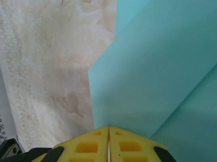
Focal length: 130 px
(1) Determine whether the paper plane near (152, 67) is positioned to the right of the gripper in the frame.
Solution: yep
